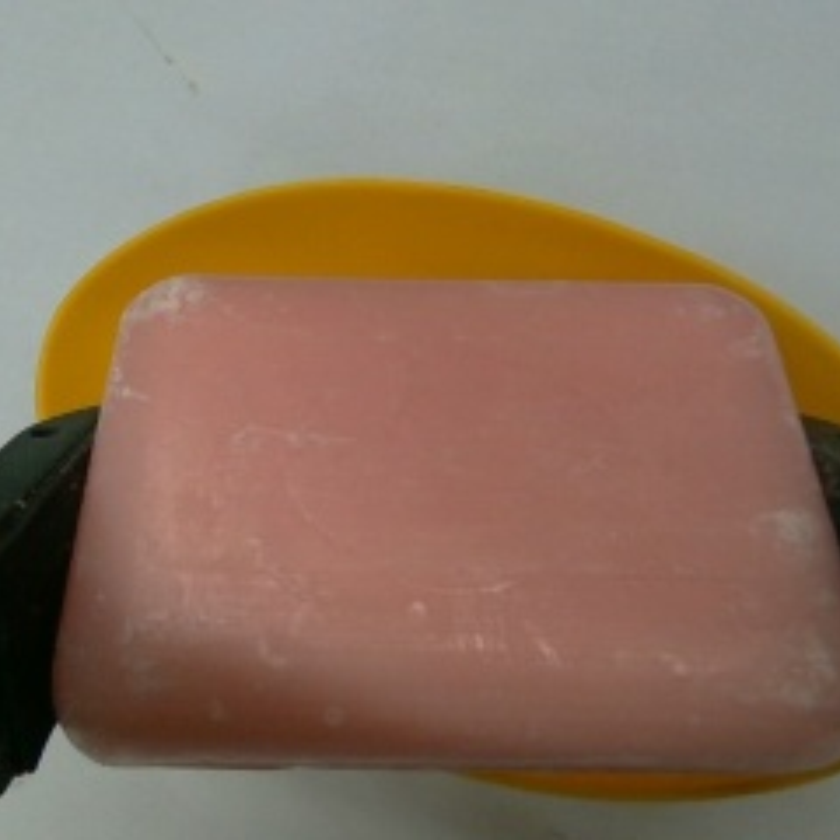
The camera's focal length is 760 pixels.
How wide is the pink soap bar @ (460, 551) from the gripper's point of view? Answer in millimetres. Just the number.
49

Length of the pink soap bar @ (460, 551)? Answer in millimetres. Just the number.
73

